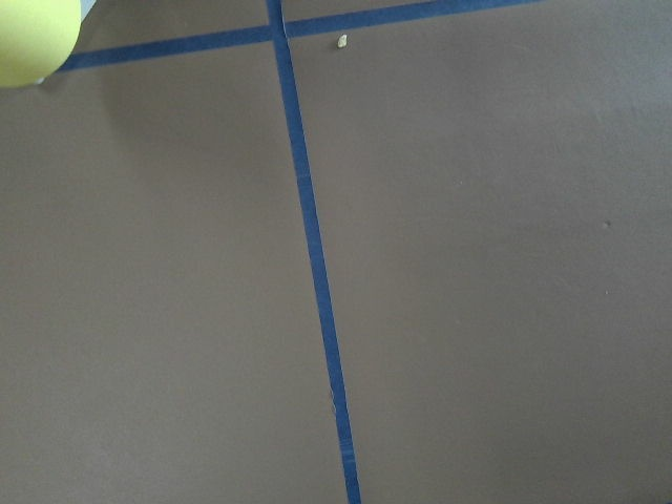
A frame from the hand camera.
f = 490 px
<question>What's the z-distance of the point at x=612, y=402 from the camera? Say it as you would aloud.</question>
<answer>Thirty-seven centimetres</answer>
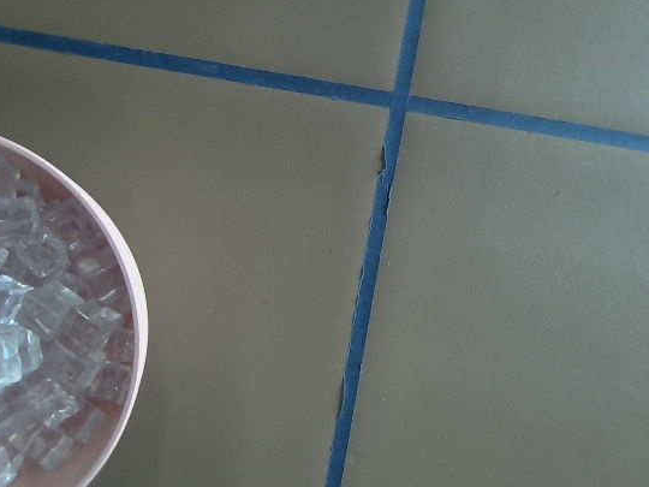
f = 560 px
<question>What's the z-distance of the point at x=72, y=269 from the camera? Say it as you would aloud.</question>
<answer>Thirty centimetres</answer>
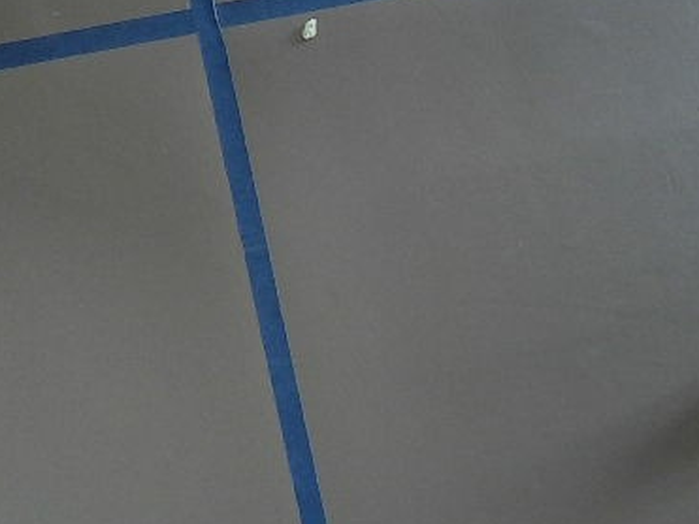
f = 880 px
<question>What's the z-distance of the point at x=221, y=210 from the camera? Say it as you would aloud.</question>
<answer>Thirty-five centimetres</answer>
